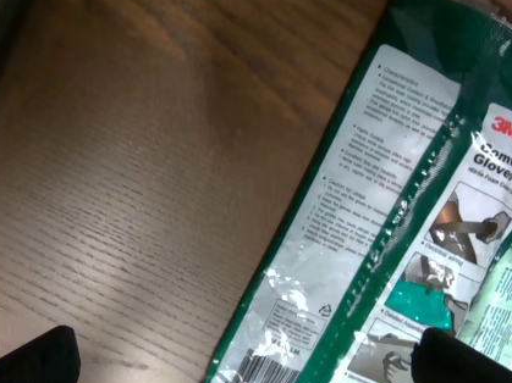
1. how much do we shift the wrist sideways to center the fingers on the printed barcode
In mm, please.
right by 13 mm
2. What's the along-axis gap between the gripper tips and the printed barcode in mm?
107 mm
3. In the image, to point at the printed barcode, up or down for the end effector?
down
